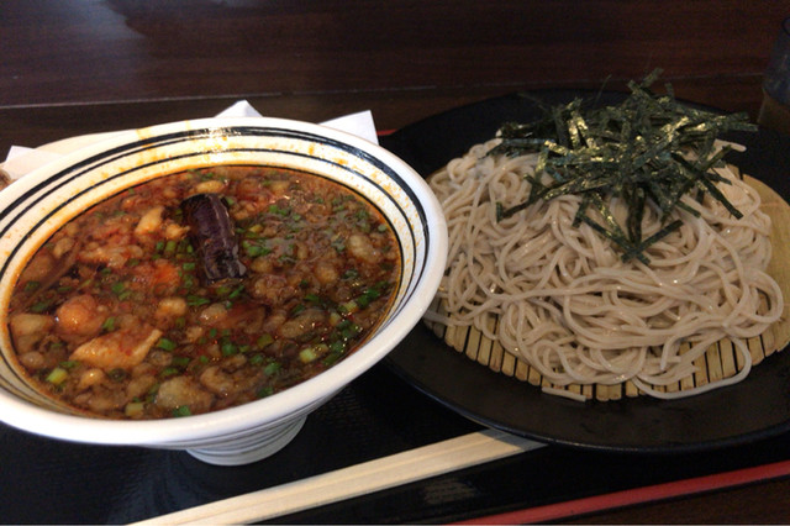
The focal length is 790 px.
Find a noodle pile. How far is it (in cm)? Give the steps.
Location: (596, 285)
Edges: (451, 251), (779, 315)
Size in pixels = sqrt((779 - 451)^2 + (315 - 251)^2) = 334 px
Real size ≈ 16.8 cm
Depth = focal length * real size / size in pixels = 790 * 16.8 / 334 = 39.7 cm
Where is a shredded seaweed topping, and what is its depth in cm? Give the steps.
Location: (625, 159)
Edges: (489, 152), (756, 127)
Size in pixels = sqrt((756 - 489)^2 + (152 - 127)^2) = 268 px
Real size ≈ 13.5 cm
Depth = focal length * real size / size in pixels = 790 * 13.5 / 268 = 39.8 cm
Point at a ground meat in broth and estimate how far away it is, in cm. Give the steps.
Location: (187, 322)
Edges: (12, 337), (398, 248)
Size in pixels = sqrt((398 - 12)^2 + (337 - 248)^2) = 396 px
Real size ≈ 14.3 cm
Depth = focal length * real size / size in pixels = 790 * 14.3 / 396 = 28.5 cm
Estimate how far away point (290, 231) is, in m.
0.311
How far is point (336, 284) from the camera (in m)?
0.291
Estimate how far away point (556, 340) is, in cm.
39.0
